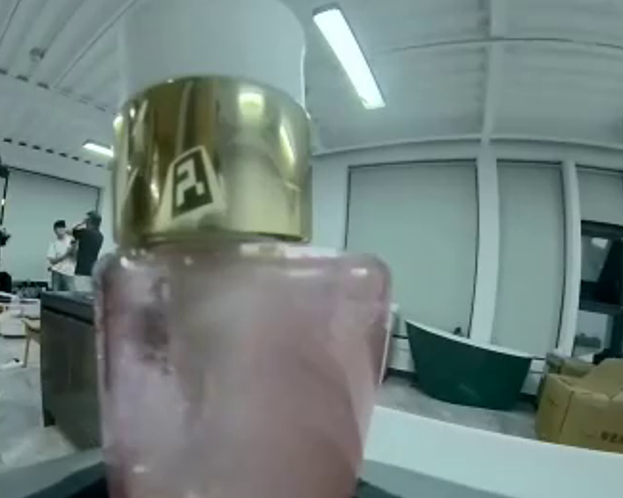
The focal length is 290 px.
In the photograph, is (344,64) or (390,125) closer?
(344,64)

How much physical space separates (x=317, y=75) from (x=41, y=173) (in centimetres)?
452.8

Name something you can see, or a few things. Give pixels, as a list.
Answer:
- bottle [232, 408]

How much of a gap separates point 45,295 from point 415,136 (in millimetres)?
3710

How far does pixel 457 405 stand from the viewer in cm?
233.8

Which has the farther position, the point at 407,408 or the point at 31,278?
the point at 31,278

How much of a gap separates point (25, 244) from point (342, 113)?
5.182 m

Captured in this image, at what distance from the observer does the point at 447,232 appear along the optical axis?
3344 millimetres

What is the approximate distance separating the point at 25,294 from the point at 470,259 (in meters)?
6.261

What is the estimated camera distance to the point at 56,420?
896 mm

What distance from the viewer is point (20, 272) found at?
3259 millimetres

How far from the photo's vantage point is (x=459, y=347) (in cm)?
242.2

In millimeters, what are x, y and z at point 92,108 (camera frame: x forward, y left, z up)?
(2742, 2421, 1844)

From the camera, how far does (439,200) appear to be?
343.3 centimetres

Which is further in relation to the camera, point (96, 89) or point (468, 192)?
point (468, 192)

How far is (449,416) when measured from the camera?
6.751 feet

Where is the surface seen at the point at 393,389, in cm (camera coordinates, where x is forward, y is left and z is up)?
(262.0, -84.6, -129.3)

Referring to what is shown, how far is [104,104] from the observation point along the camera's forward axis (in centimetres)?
273.4
